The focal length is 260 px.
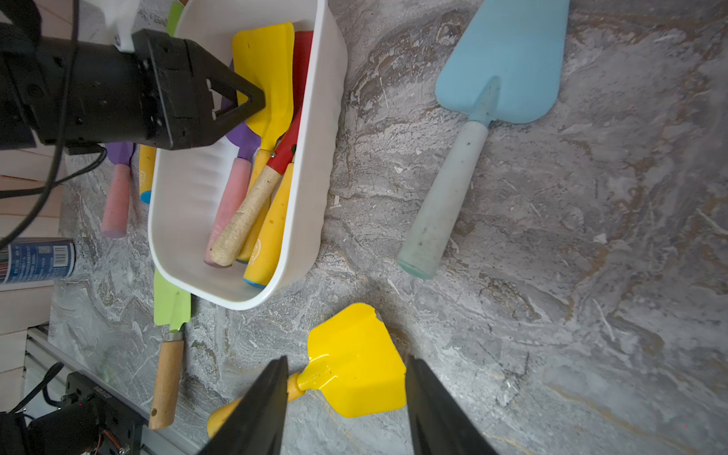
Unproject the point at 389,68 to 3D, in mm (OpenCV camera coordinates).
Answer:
(21, -125, 218)

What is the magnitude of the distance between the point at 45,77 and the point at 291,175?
14.5 cm

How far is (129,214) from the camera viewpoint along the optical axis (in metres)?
0.355

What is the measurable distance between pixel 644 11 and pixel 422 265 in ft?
0.620

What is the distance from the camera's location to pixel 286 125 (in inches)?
9.34

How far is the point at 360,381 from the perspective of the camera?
209mm

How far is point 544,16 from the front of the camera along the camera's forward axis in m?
0.167

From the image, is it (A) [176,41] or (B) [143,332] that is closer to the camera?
(A) [176,41]

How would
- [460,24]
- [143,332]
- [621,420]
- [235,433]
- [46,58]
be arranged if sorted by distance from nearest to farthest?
[235,433] → [46,58] → [621,420] → [460,24] → [143,332]

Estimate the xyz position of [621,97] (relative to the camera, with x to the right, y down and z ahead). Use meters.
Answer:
(0.152, -0.072, 0.163)

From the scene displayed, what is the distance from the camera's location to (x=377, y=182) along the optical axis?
0.218m

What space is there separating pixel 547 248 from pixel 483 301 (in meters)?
0.051

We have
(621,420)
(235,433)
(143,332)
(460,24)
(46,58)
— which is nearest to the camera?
(235,433)

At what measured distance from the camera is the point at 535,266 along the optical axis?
0.175m

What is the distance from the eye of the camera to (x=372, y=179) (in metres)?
0.220

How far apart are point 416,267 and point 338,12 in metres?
0.230

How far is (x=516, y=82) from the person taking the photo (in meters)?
0.178

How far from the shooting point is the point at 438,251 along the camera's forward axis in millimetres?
165

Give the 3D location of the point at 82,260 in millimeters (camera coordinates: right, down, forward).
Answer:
(-470, 51, 404)

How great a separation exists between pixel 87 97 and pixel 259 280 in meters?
0.148

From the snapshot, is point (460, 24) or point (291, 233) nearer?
point (291, 233)

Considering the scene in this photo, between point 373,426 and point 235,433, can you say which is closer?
point 235,433

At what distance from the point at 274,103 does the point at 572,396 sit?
0.987 ft
